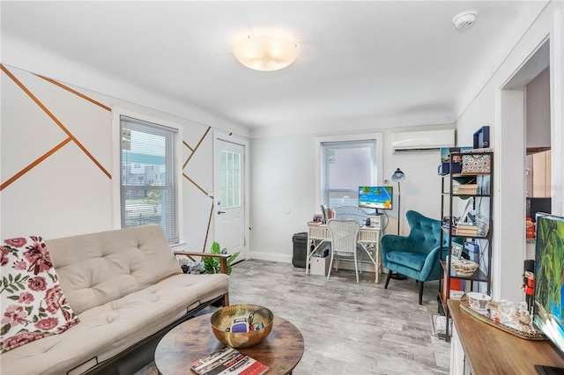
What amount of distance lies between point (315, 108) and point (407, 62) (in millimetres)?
1555

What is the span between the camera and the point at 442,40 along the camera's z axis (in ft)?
6.47

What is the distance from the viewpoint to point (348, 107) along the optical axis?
3.73 m

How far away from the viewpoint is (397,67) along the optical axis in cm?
244

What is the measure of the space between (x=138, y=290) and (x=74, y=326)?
23.2 inches

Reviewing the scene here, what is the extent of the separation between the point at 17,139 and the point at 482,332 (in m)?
3.03

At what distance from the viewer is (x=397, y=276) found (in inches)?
153

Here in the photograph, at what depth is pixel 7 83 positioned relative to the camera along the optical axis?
6.44ft

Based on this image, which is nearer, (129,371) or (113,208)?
(129,371)

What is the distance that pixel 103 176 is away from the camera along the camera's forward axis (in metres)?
2.58

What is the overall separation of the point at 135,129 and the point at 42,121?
0.87 meters

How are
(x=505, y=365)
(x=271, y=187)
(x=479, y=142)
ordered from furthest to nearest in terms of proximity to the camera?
(x=271, y=187) > (x=479, y=142) > (x=505, y=365)

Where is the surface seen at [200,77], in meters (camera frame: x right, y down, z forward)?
(-0.78, -1.06, 2.66)

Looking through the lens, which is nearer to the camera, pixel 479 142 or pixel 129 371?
pixel 129 371

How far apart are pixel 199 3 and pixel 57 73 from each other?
4.97 feet

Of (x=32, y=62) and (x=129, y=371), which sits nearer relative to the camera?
(x=129, y=371)

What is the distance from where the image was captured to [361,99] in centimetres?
335

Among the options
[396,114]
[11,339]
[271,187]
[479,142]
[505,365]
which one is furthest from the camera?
[271,187]

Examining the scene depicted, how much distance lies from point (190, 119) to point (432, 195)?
3.47 metres

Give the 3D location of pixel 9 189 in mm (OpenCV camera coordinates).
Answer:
(-1923, 16, 1957)

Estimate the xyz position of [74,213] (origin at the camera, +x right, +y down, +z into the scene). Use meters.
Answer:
(-1.76, 0.22, 2.35)

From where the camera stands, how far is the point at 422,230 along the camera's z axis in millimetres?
3506

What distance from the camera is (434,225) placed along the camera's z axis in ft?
11.0
